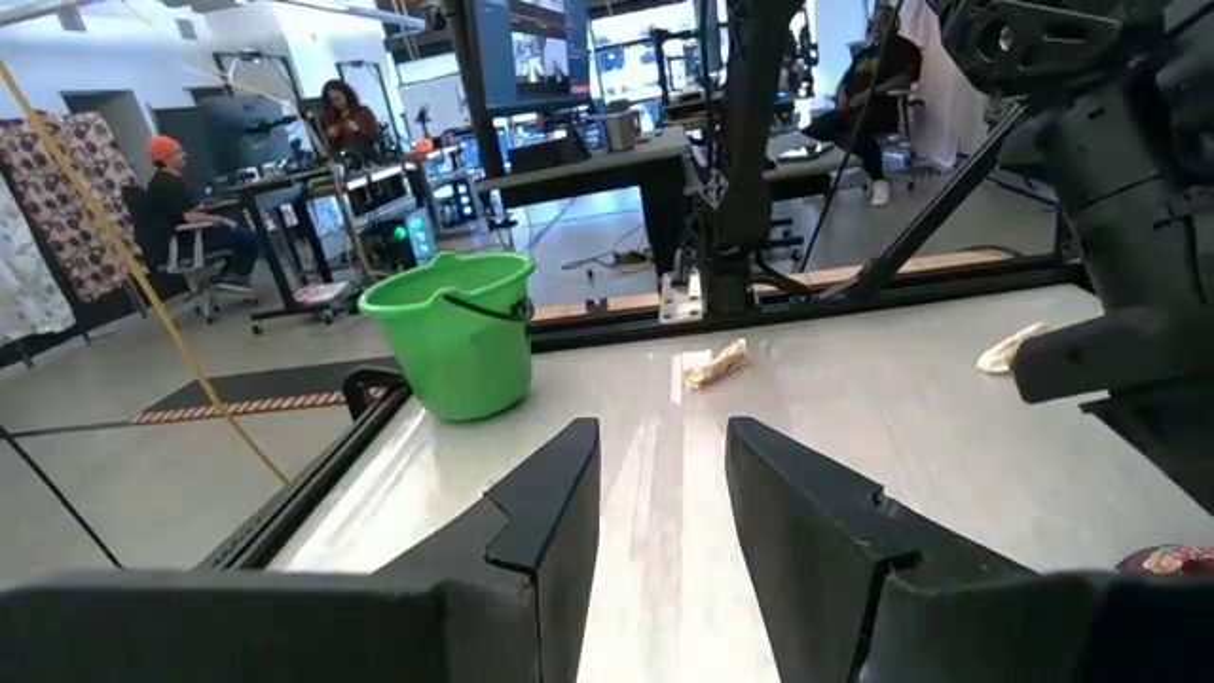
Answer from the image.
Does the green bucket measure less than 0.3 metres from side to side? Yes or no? Yes.
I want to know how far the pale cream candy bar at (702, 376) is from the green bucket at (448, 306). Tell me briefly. Close to 0.239 metres.
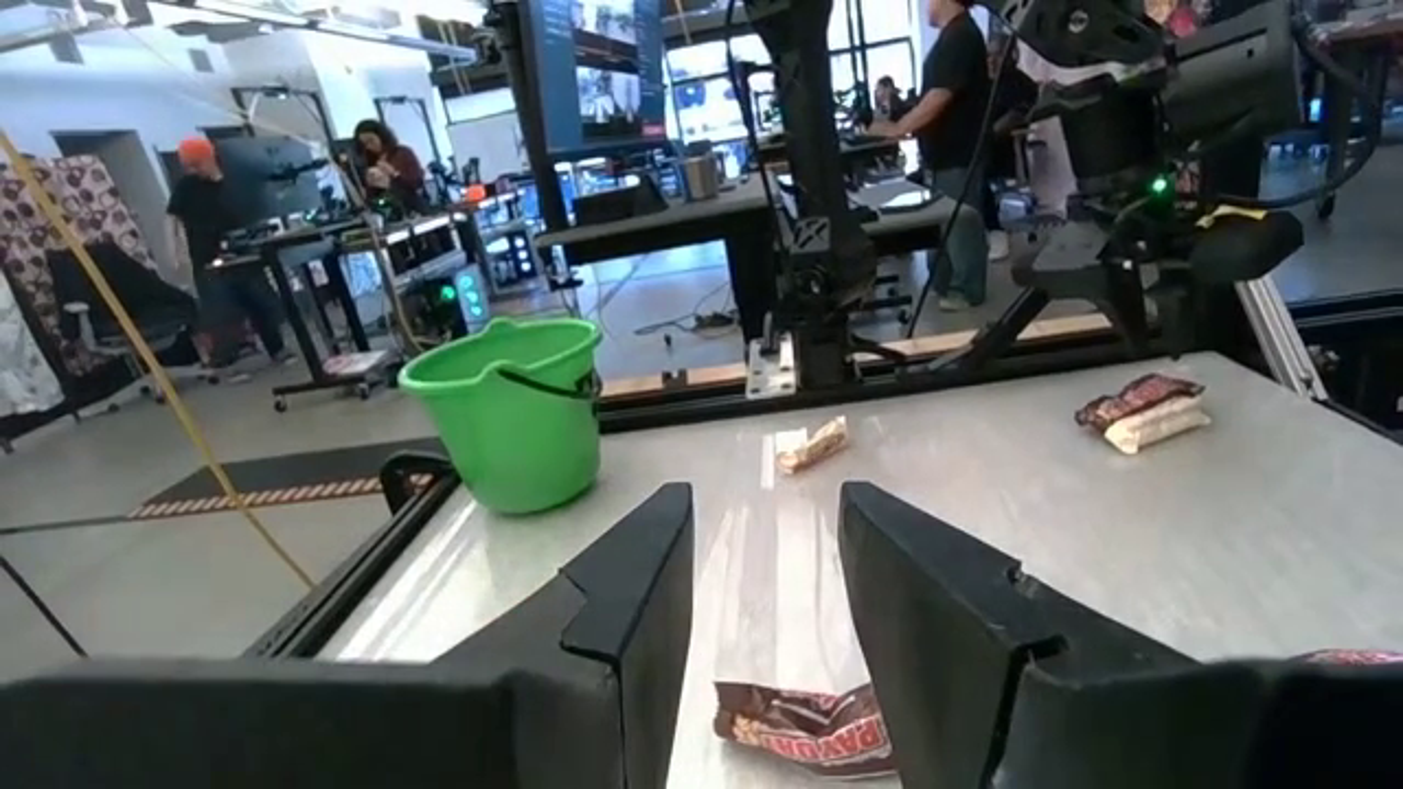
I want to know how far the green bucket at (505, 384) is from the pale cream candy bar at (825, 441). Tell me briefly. Close to 0.262 metres.
